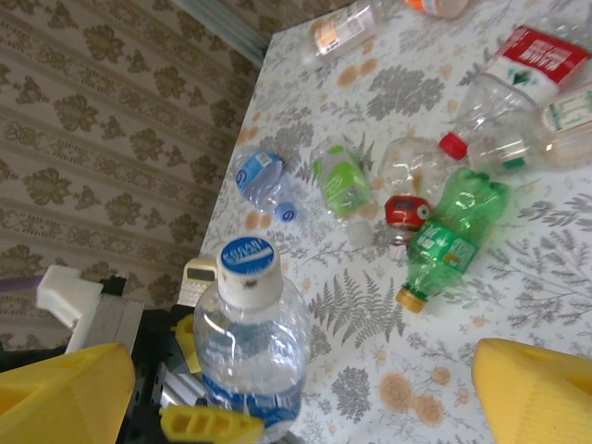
Which way along the image's horizontal axis does the blue label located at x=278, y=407 need to go to meet the red cap located at x=453, y=145? Reply with left or right.
Answer: right
Where the blue label is the reference, is the green bottle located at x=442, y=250 right or left of it in the photo?
Answer: right
Compared with 0.9 inches, is the green bottle wider? (yes/no)
Answer: Yes.
In camera depth, does carrying the green bottle to the blue label take it farther from the lens or closer to the lens?
Answer: closer
is the red cap located at x=453, y=145 farther from the camera than the blue label or closer? one word please
Answer: farther
Answer up or down. In the frame, which way is the red cap located at x=453, y=145 from the blue label?
Answer: up
